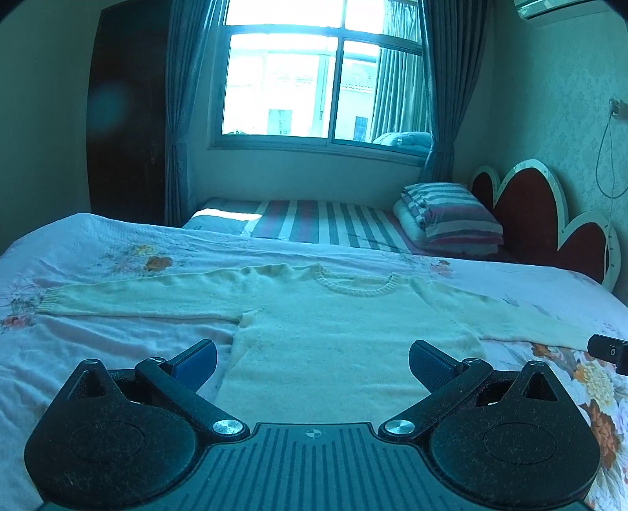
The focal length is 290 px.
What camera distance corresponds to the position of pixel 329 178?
6.805ft

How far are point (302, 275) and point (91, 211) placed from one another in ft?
8.54

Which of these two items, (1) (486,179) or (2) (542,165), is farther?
(1) (486,179)

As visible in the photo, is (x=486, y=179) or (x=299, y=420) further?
(x=486, y=179)

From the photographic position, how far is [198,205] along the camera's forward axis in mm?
2107

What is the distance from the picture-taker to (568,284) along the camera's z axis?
0.64m

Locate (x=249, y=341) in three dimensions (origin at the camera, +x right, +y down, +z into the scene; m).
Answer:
(-0.090, 0.092, 0.389)

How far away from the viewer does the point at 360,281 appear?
1.849 feet

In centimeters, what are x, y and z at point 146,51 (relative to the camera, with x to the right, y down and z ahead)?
(-130.4, -171.7, 150.0)

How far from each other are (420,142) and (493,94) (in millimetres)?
768

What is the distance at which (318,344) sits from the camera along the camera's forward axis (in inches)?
15.77

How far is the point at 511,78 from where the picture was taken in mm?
1401

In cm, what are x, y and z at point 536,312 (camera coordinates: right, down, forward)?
(48.6, 8.4, 51.2)

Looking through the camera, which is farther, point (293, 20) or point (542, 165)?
point (293, 20)

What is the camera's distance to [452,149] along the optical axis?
6.146ft

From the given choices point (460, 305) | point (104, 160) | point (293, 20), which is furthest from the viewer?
point (104, 160)

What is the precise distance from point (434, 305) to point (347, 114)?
6.261 feet

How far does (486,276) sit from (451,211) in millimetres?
940

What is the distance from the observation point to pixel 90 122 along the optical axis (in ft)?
5.64

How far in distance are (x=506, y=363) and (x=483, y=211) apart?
135.5 centimetres

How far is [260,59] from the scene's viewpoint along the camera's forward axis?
5.705ft

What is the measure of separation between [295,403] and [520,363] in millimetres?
363

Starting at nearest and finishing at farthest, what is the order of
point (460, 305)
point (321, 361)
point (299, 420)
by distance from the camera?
point (299, 420) < point (321, 361) < point (460, 305)
